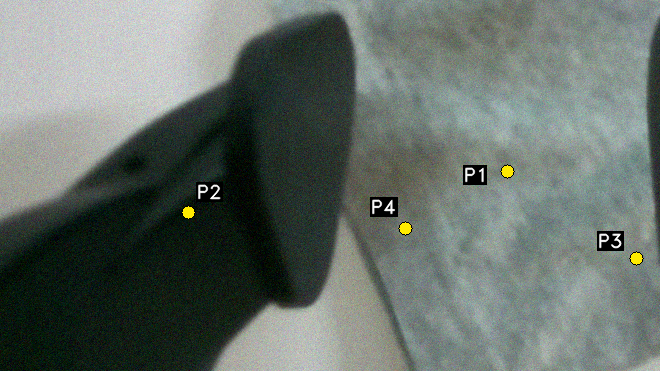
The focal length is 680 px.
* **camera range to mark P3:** 16.0 centimetres.
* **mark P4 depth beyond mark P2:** 9.4 centimetres.
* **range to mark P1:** 16.7 centimetres.
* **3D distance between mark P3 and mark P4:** 5.9 centimetres.
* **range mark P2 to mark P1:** 10.3 centimetres.
